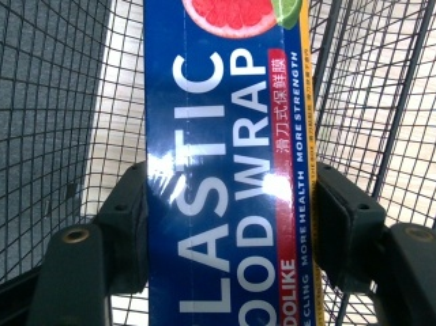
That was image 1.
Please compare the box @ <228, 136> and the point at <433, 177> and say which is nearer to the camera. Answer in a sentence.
The box @ <228, 136> is closest.

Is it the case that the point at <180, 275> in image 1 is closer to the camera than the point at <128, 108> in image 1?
Yes.

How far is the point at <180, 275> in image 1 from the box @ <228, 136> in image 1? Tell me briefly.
Roughly 1.6 inches in a straight line.

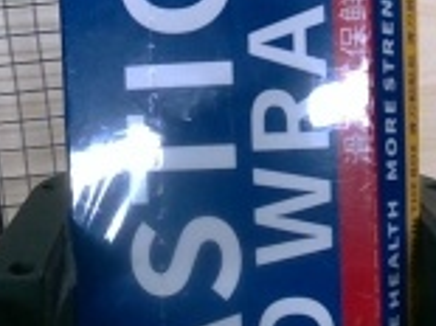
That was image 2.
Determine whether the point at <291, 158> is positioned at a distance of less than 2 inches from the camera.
No.

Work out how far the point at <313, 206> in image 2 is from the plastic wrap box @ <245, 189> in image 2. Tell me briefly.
Looks like 0.4 inches.

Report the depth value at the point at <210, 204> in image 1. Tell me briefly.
Roughly 3.2 inches.

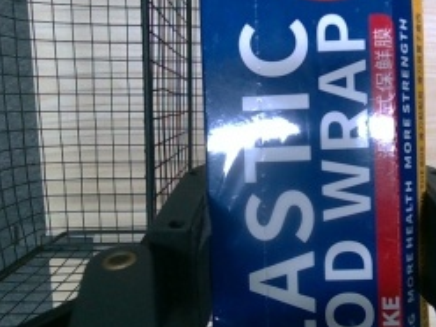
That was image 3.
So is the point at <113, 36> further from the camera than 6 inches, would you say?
Yes.

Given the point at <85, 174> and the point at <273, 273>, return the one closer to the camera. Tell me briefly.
The point at <273, 273>, I think.

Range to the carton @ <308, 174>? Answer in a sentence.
Its depth is about 3.2 inches.

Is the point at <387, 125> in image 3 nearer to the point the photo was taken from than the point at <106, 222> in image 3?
Yes.

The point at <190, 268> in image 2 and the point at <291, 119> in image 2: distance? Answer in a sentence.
My estimate is 1.0 inches.

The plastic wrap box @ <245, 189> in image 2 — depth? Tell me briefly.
Estimated at 3.3 inches.

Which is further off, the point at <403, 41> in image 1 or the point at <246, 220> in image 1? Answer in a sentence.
The point at <403, 41> in image 1 sits farther back.

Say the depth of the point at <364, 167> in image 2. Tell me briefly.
Roughly 3.3 inches from the viewpoint.

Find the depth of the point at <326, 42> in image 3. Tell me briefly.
Roughly 3.1 inches from the viewpoint.

